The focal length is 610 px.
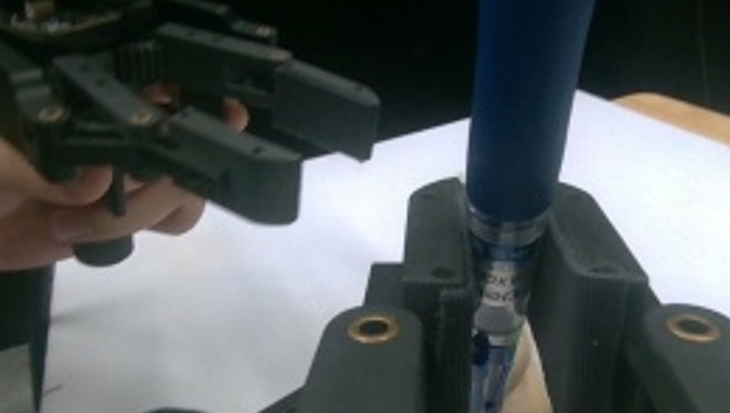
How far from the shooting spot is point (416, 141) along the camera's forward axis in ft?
1.81

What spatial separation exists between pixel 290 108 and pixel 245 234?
0.22 m

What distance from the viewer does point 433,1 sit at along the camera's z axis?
1.18 m

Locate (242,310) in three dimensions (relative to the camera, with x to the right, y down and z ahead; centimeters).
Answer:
(-6.8, 5.9, 35.7)

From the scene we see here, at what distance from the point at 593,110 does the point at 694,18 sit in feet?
3.42

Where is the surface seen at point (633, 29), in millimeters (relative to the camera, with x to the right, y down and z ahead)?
(634, -418, 1370)

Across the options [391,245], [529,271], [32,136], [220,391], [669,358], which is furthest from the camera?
[391,245]

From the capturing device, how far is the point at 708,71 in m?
1.39

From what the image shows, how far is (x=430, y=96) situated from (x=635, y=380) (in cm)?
120.1

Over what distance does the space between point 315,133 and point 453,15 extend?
1.06m

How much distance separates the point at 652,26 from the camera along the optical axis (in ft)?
4.42

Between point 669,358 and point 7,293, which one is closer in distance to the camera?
point 669,358

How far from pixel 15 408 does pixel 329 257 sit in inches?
45.28

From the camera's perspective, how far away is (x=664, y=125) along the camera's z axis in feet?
1.70

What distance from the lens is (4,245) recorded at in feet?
0.92

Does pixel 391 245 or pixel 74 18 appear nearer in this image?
pixel 74 18

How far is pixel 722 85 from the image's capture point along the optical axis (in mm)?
1382

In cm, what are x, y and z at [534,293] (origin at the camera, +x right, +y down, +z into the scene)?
(2.5, 1.3, 8.9)

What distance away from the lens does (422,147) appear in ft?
1.78

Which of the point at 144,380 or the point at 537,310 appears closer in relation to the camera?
the point at 537,310

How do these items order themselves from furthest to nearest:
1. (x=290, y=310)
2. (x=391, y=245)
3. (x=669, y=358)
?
(x=391, y=245) > (x=290, y=310) > (x=669, y=358)

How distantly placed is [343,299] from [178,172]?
0.621 ft

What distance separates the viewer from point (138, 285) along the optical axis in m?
0.39
